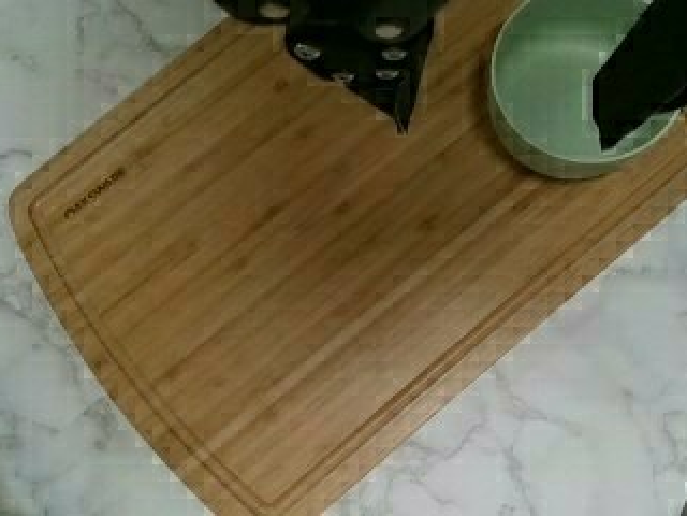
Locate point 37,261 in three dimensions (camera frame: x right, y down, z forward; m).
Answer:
(-0.203, 0.002, 0.453)

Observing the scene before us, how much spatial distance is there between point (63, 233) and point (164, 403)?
0.439 feet

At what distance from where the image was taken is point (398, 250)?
0.426m

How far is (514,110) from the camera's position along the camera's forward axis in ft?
1.395

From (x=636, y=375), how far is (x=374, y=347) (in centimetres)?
16.7

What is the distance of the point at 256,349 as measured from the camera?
1.389 ft

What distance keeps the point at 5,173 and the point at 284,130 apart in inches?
7.83

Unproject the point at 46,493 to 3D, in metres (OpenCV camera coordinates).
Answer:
(-0.190, 0.151, 0.437)

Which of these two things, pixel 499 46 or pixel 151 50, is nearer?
pixel 499 46

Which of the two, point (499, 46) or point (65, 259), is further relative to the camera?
point (65, 259)

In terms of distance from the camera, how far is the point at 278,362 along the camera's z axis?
42.1 cm

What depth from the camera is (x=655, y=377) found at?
411 mm

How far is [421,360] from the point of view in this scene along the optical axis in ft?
1.363

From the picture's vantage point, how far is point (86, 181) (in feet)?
1.500

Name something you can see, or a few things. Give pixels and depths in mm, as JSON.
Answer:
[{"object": "cutting board", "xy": [342, 280], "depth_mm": 426}, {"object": "green bowl", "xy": [554, 97], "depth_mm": 427}]

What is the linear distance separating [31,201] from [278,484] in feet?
0.827

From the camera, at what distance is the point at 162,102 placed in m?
0.462

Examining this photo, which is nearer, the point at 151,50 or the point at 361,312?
the point at 361,312
